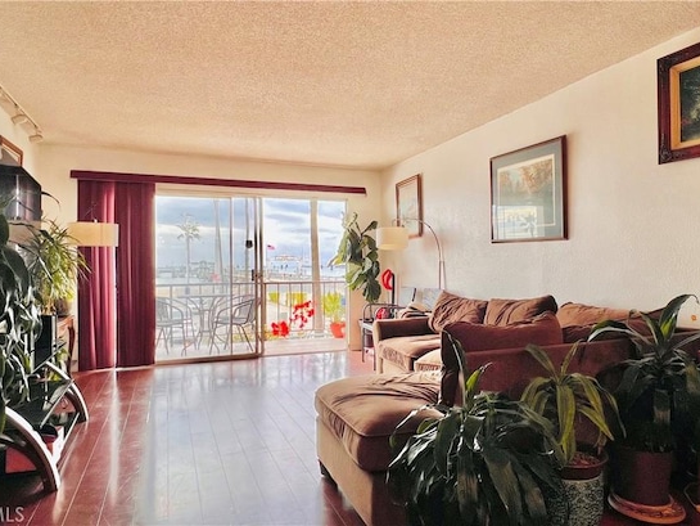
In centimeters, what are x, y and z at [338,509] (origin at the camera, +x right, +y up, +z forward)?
(-5, -114, 211)

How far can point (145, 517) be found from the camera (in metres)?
2.08

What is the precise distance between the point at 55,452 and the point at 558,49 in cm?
371

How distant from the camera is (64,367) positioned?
4069mm

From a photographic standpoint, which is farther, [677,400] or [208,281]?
[208,281]

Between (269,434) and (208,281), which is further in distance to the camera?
(208,281)

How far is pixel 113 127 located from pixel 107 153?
0.93 m

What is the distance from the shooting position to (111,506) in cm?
219

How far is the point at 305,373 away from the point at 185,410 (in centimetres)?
144

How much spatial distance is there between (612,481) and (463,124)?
3.07 meters

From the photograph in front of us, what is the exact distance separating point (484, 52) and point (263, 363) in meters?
4.00

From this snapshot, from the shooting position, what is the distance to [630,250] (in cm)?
285

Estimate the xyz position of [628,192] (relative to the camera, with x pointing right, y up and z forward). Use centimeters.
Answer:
(177, 45, 285)

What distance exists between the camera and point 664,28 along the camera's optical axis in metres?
2.45

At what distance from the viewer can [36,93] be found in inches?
134

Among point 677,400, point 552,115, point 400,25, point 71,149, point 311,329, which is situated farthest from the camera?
point 311,329

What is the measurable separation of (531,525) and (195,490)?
163 centimetres

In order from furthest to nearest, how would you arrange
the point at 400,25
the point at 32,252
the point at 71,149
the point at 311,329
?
the point at 311,329 → the point at 71,149 → the point at 32,252 → the point at 400,25

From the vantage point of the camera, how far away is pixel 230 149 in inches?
199

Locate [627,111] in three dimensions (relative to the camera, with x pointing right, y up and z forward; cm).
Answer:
(175, 96, 283)

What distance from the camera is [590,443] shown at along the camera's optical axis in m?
2.04

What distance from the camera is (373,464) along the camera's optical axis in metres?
1.85

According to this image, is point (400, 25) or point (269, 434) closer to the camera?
point (400, 25)
